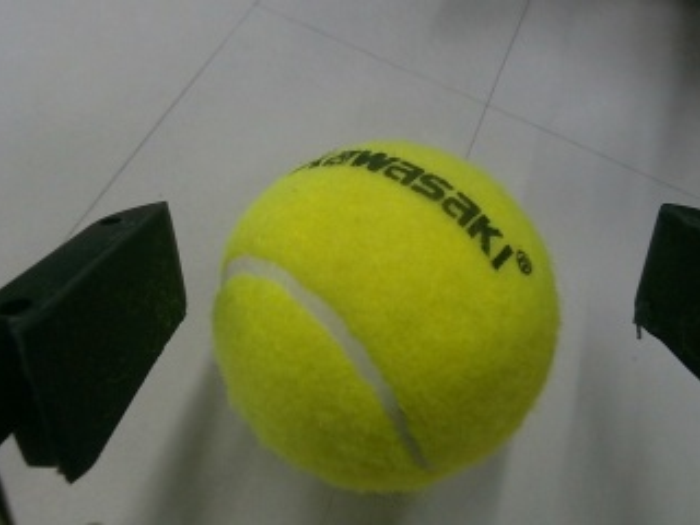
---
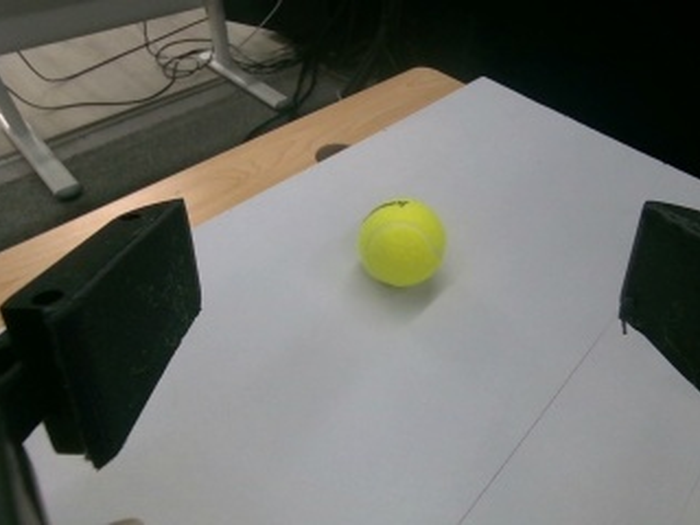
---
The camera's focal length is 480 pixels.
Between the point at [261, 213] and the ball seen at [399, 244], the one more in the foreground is the ball seen at [399, 244].
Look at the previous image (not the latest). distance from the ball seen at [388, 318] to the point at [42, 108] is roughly 5.4 in
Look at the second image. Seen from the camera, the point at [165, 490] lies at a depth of 10.5 in.
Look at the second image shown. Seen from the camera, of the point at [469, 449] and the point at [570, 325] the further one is the point at [570, 325].
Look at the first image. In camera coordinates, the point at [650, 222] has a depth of 6.1 in.
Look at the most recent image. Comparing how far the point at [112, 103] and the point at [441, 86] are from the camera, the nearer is the point at [441, 86].
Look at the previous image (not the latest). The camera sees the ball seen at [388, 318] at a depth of 2.6 in.
